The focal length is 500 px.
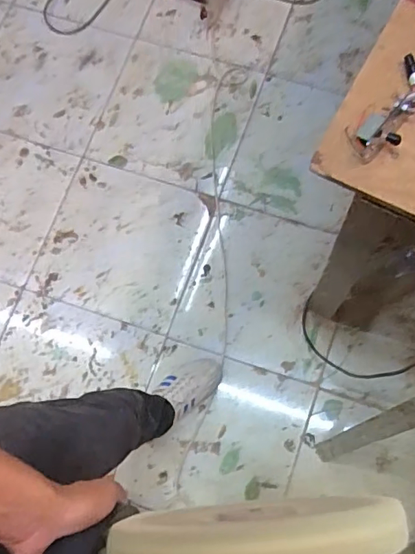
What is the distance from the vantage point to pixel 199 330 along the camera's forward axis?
125.9cm

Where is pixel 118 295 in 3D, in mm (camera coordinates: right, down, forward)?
(-222, 55, 1309)

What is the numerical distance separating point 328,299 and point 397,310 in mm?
234

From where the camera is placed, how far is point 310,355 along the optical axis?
1200 millimetres

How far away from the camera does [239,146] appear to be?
137.7 centimetres

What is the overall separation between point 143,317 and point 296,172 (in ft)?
1.794

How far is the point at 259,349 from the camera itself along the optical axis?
4.014 feet

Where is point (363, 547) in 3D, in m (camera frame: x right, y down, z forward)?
(0.114, 0.199, 0.341)

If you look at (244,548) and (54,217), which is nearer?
(244,548)

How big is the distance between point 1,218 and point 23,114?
0.305 metres

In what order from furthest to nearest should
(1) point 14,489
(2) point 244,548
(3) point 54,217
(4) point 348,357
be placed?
(3) point 54,217, (4) point 348,357, (1) point 14,489, (2) point 244,548

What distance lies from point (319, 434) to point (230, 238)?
54.8 centimetres

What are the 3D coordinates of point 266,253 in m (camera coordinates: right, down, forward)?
(0.158, -0.056, 1.306)

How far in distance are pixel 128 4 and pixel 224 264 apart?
2.686 feet

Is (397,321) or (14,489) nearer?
(14,489)

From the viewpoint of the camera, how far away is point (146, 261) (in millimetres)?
1314

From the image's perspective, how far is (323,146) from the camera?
23.09 inches

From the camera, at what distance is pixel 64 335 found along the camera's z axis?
1288 millimetres

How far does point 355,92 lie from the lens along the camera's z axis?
61.1 centimetres

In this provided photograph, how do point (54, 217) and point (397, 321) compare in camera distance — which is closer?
point (397, 321)

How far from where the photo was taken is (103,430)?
0.680 meters

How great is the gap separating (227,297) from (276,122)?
50.3 centimetres

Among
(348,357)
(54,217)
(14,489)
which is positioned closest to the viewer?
(14,489)
